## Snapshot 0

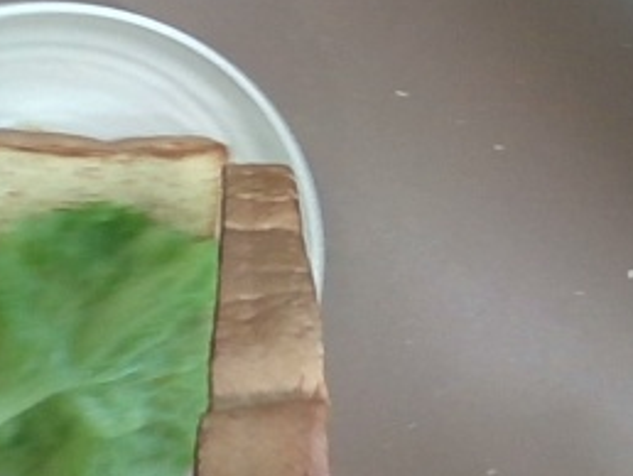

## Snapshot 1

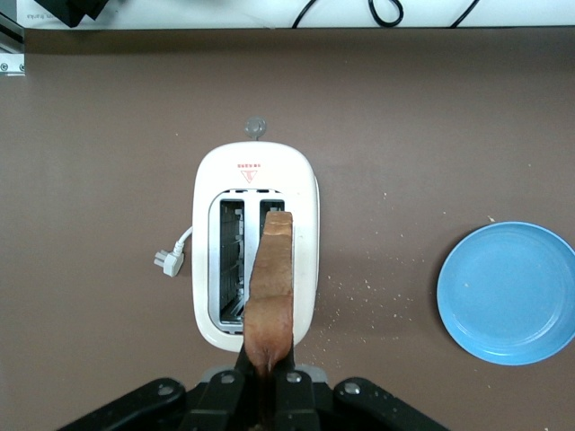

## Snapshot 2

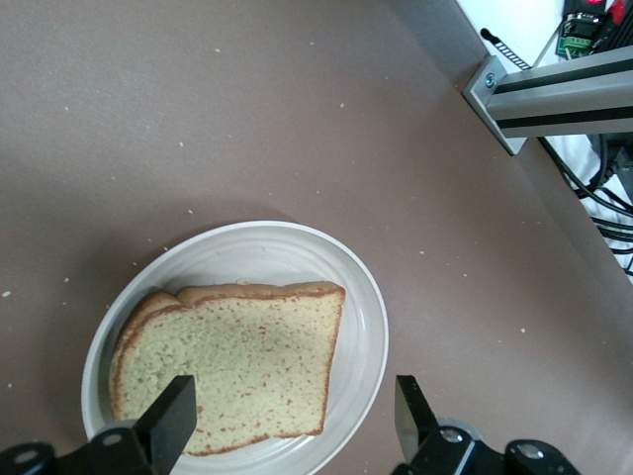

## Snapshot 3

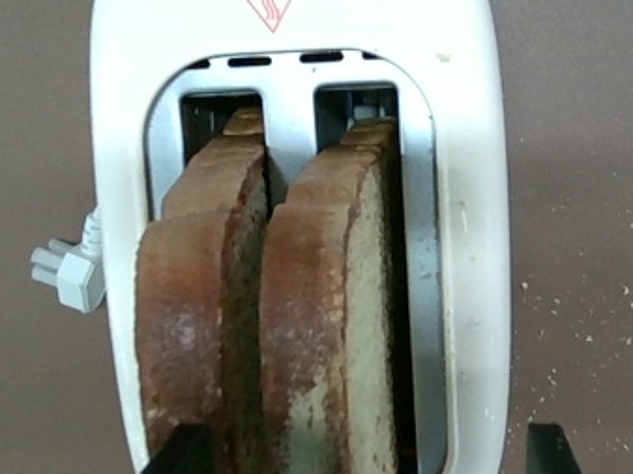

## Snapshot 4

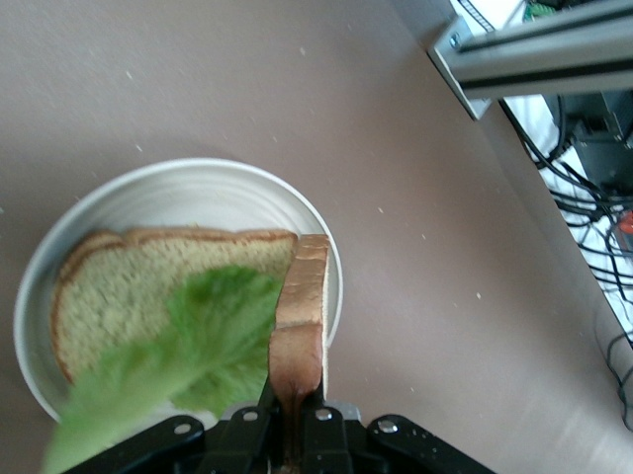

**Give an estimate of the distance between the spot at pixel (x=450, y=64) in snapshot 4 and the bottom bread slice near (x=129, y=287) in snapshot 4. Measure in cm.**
About 29.4 cm

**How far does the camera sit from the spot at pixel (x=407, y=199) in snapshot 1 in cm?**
About 50.1 cm

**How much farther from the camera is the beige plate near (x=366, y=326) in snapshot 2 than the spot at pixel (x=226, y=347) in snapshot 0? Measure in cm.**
14.9 cm

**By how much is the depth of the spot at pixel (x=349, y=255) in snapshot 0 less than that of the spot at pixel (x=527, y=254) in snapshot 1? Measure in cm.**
7.2 cm

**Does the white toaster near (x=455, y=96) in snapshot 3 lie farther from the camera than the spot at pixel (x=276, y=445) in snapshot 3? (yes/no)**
Yes

